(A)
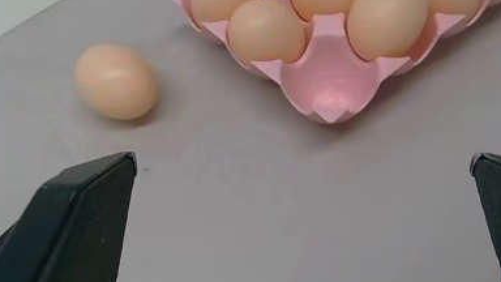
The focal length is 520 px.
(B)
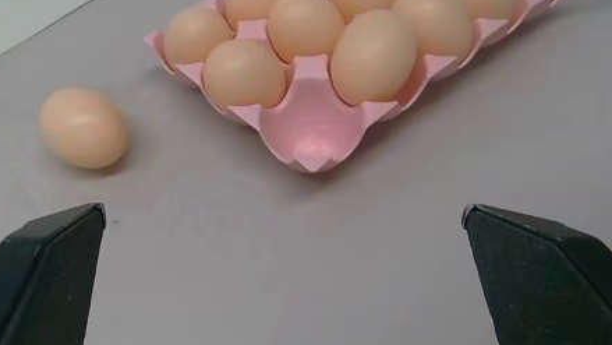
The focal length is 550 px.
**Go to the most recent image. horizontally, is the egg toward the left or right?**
Left

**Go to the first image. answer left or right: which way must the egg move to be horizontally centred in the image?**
Right

